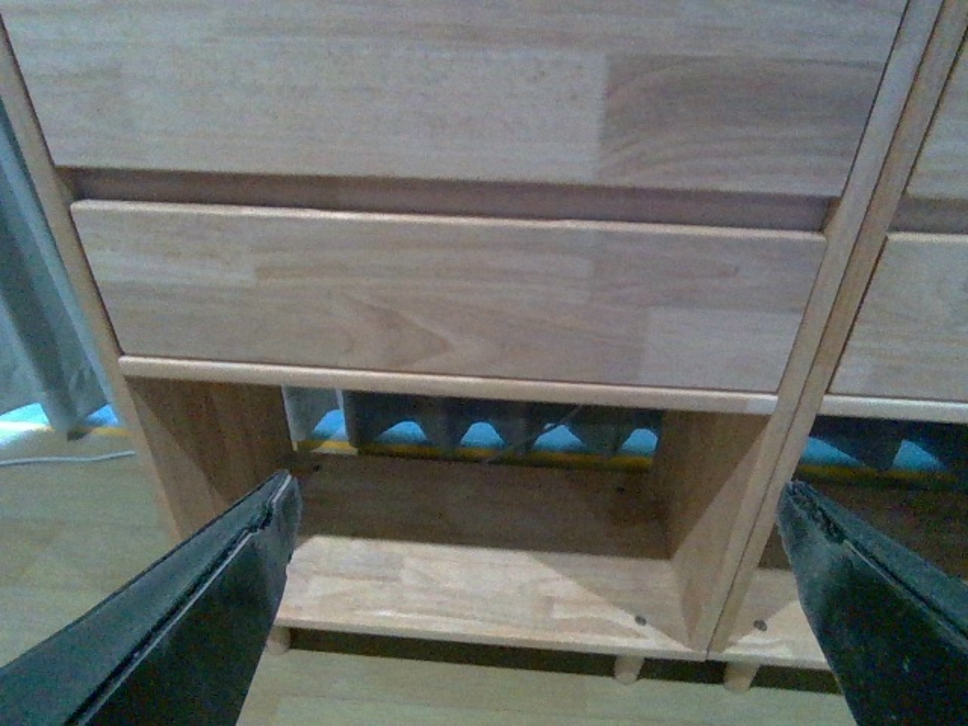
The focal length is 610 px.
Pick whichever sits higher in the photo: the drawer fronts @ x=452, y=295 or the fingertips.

The drawer fronts @ x=452, y=295.

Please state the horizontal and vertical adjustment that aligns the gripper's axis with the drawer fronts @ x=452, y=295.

Left by 3 centimetres; down by 10 centimetres.

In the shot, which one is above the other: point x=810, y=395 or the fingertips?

Point x=810, y=395.

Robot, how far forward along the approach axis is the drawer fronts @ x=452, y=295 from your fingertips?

Roughly 31 centimetres.

